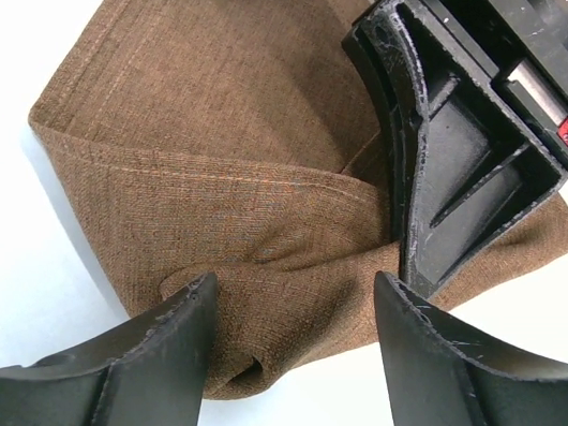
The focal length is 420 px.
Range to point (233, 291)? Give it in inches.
Approximately 6.5 in.
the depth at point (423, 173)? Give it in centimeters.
17.3 cm.
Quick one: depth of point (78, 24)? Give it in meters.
Maybe 0.190 m.
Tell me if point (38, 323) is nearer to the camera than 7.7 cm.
no
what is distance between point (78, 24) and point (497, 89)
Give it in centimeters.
About 17.7 cm, straight-line.
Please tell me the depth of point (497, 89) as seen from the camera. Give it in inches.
Its depth is about 6.1 in.
